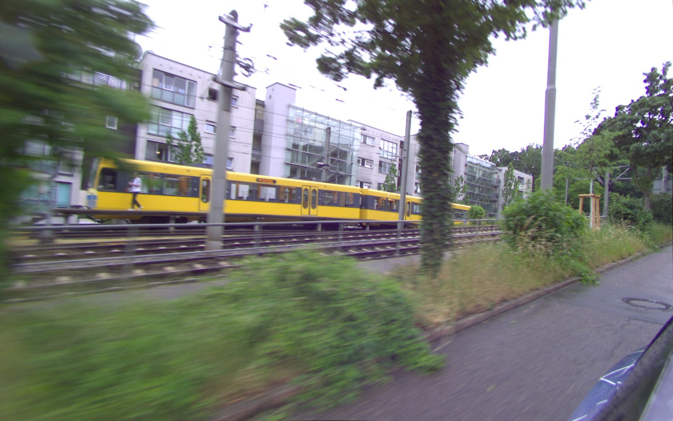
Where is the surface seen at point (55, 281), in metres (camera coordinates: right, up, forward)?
(-5.32, -1.39, 6.69)

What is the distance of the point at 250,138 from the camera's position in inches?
1270

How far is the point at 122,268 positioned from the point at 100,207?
38.3 feet

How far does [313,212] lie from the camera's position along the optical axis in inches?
1000

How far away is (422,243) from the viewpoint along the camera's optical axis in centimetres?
608

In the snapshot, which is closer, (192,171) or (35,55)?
(35,55)

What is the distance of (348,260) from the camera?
8080 mm

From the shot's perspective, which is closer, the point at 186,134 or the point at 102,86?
the point at 102,86

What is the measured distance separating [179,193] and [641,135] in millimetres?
26383

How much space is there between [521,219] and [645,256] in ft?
20.8

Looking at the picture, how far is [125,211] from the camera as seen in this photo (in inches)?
656

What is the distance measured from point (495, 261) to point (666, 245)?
14.2 m

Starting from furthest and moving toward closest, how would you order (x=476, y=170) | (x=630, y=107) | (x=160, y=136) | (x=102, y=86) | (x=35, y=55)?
(x=476, y=170)
(x=160, y=136)
(x=630, y=107)
(x=102, y=86)
(x=35, y=55)

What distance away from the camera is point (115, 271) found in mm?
7634

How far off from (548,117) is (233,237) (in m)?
11.3

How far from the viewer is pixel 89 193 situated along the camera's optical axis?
15817mm

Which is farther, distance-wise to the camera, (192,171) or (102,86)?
(192,171)

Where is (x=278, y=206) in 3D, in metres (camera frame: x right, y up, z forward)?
(-3.61, 0.04, 23.50)

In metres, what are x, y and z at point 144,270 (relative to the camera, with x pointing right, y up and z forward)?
(-4.25, -1.39, 7.88)

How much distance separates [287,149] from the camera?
34087 mm

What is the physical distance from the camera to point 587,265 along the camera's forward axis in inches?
323

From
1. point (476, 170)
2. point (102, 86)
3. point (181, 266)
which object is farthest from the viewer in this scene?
point (476, 170)

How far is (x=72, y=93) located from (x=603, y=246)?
1229 centimetres
